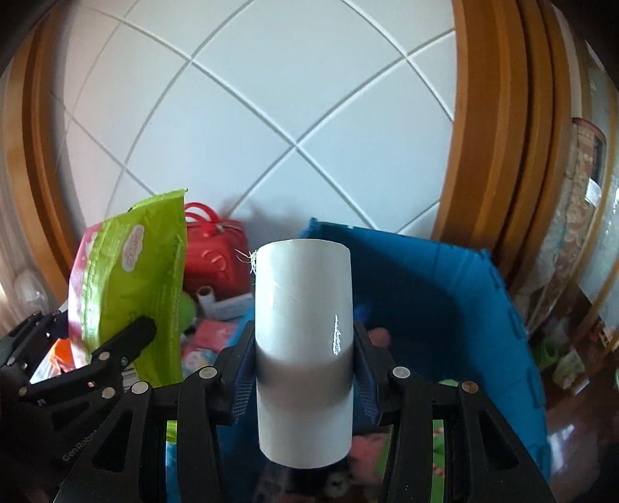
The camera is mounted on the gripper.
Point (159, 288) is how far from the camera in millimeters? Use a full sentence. Point (159, 288) is at a depth of 146 millimetres.
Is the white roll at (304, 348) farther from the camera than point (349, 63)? no
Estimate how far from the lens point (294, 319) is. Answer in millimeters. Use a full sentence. The depth of point (294, 319) is 92 millimetres.
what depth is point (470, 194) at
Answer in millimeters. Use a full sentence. The depth of point (470, 194) is 535 millimetres.
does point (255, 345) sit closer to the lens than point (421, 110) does yes
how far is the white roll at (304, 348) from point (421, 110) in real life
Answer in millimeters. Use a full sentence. From point (421, 110) to the white roll at (304, 348) it is 715 millimetres.
